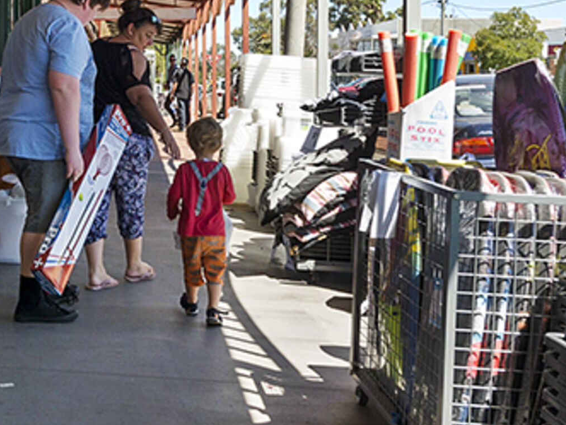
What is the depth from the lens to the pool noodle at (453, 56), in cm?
551.6
